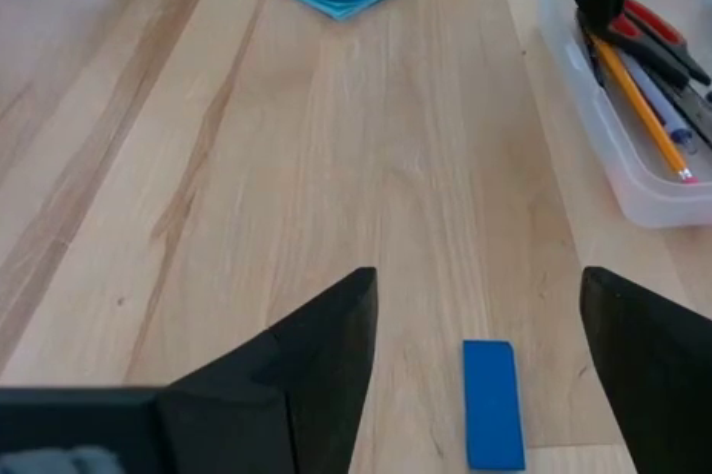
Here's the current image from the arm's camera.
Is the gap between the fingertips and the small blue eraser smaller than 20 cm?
Yep
